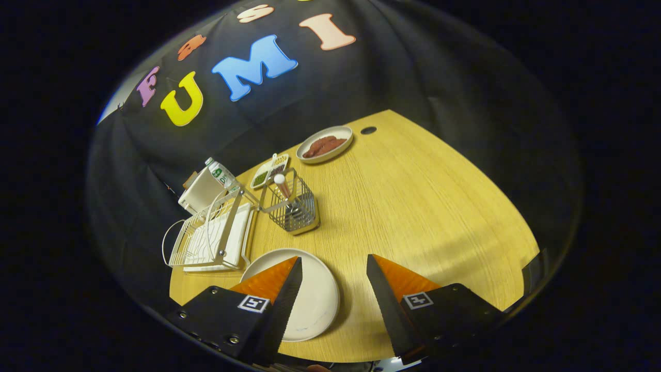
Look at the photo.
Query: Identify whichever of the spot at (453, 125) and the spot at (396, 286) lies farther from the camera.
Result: the spot at (453, 125)
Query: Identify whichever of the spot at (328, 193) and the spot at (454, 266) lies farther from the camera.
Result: the spot at (328, 193)
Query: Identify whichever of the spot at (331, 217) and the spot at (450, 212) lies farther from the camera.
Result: the spot at (331, 217)
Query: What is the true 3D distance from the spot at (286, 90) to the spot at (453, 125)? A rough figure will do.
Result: 74 cm
